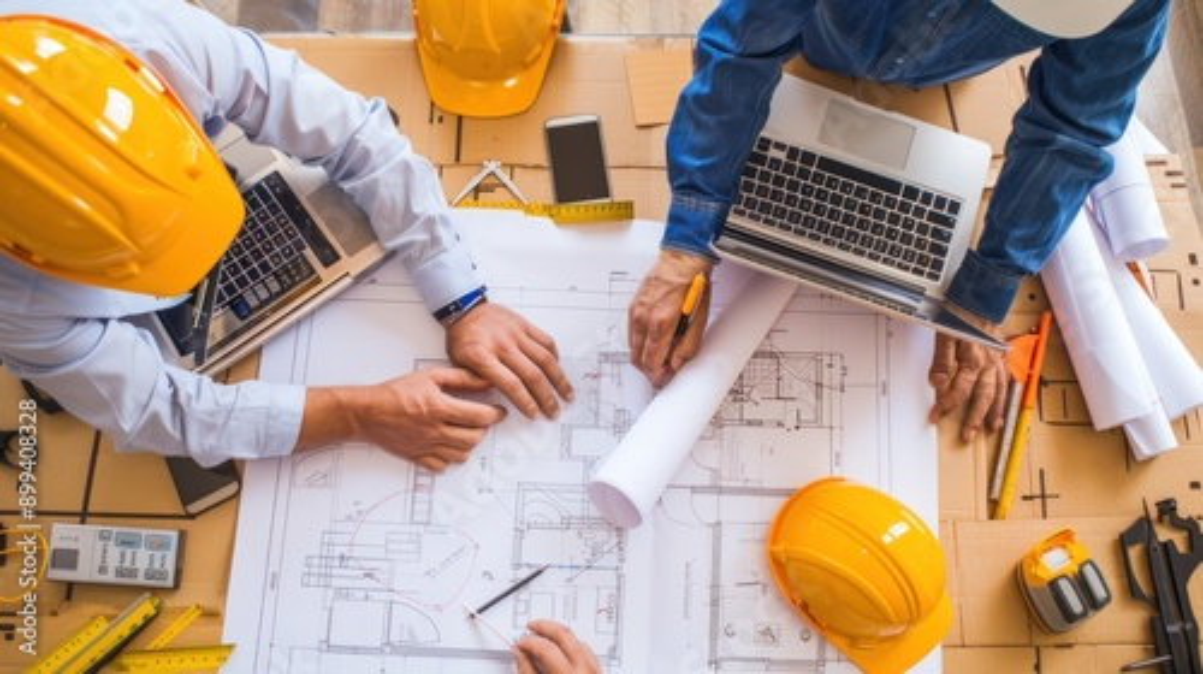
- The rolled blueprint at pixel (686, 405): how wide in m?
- approx. 0.07 m
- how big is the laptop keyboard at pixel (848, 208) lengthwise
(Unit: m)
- approx. 0.29 m
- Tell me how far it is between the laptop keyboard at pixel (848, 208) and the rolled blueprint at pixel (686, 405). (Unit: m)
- approx. 0.34 m
